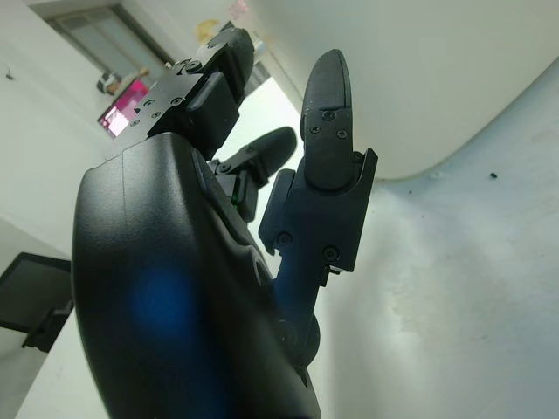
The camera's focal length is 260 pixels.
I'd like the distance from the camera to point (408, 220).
The camera is 6.1 inches from point (408, 220).
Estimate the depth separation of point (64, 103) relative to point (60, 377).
About 62.3 inches.
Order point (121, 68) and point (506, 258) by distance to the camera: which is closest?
Should be point (506, 258).
